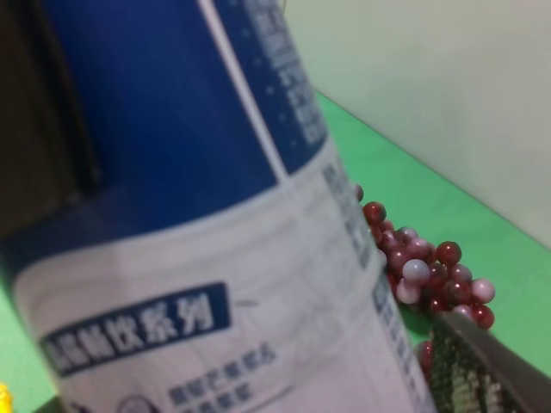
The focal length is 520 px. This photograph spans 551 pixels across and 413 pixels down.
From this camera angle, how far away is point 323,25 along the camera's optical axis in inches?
19.17

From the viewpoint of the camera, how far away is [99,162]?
63mm

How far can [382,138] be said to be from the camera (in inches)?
19.55

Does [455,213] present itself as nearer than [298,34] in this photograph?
Yes

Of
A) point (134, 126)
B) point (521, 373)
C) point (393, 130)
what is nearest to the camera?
point (134, 126)

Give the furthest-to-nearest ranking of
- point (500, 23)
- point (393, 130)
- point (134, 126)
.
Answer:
point (393, 130) → point (500, 23) → point (134, 126)

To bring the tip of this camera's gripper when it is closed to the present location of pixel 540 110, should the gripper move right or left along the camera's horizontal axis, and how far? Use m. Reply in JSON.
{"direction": "right", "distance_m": 0.191}

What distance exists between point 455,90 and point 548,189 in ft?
0.35

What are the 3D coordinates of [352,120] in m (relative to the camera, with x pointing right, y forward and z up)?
(0.077, 0.506, 0.087)

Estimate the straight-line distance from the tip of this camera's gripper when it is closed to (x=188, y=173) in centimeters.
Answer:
6.7

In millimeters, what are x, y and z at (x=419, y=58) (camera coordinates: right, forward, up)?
(122, 434, 127)

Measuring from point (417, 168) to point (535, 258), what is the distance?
0.402 feet

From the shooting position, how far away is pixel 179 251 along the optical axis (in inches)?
2.62

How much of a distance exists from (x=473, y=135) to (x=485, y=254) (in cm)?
9.7

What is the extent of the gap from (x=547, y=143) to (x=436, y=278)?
0.14m

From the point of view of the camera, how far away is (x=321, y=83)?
51.5 centimetres

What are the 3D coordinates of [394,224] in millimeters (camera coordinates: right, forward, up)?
(99, 424, -12)

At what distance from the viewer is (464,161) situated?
17.59 inches

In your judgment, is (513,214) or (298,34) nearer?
(513,214)

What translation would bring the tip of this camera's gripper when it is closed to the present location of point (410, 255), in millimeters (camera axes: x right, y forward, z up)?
(88, 231, 0)

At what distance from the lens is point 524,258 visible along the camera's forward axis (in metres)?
0.43

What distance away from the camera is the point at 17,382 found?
0.984ft

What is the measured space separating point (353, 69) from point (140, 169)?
0.45 metres

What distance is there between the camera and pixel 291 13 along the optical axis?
1.641ft

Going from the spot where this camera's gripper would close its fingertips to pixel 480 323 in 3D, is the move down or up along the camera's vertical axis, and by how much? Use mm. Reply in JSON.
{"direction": "down", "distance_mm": 43}

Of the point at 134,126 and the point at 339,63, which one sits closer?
the point at 134,126

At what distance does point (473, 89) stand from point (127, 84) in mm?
399
